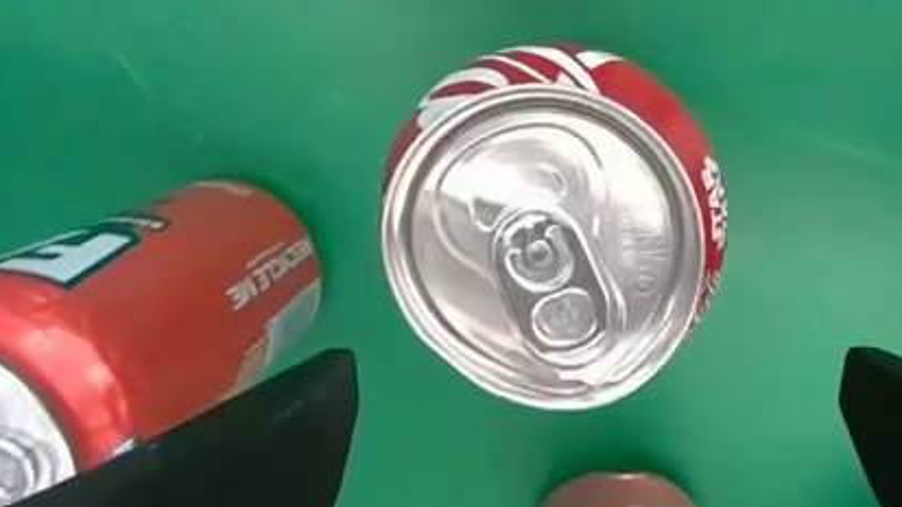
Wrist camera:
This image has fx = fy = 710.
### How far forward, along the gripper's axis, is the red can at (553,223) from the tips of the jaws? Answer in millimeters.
12mm

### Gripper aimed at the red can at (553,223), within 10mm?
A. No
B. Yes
A. No

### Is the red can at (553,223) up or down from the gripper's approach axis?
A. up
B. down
A. up

